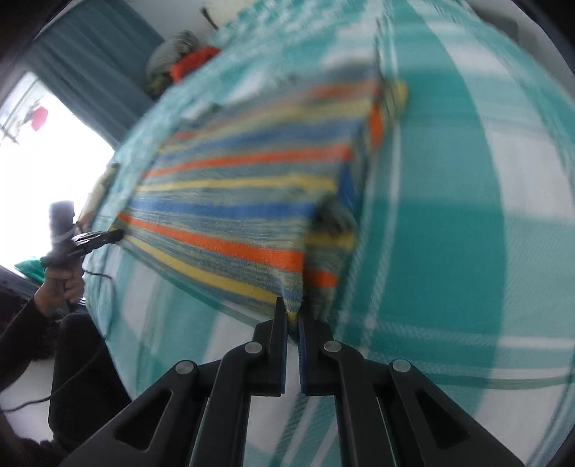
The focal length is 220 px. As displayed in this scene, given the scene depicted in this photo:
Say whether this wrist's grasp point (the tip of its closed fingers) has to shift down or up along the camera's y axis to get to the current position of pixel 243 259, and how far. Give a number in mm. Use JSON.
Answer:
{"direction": "up", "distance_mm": 28}

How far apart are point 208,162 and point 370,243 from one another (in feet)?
0.621

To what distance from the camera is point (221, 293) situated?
0.151m

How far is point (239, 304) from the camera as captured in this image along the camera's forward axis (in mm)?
141

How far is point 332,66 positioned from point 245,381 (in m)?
0.279

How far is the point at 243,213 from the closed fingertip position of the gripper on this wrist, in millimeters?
75

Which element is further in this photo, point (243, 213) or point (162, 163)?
point (162, 163)

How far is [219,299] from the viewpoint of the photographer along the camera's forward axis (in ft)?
0.500

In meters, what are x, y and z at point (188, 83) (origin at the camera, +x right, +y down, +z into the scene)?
(-0.420, -0.677, 0.665)

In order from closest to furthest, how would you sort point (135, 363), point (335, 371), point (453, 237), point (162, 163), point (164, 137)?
point (335, 371)
point (453, 237)
point (135, 363)
point (162, 163)
point (164, 137)

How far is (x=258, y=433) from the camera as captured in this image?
9.5 cm

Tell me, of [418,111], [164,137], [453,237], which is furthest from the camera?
[164,137]

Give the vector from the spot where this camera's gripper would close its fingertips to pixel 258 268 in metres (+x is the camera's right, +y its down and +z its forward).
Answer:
(-0.020, -0.023, 0.006)

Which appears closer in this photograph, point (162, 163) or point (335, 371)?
point (335, 371)

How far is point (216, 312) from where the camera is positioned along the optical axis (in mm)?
149

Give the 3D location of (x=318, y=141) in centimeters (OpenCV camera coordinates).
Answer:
(2.1, -7.6, 14.7)

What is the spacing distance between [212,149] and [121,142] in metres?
1.312

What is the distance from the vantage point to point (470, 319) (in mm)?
75

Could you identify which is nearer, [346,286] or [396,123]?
[346,286]

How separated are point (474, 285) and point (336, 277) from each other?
7.6 centimetres

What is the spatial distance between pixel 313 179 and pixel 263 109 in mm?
133

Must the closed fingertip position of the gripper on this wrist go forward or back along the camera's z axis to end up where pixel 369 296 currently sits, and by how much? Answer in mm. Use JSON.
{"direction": "back", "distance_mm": 25}

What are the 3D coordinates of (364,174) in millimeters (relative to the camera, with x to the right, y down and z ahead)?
(49, -47, 134)

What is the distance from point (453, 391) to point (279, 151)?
7.63 inches

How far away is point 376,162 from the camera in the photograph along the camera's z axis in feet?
0.432

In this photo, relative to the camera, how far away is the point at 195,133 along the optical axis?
10.95 inches

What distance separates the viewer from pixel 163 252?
0.204 m
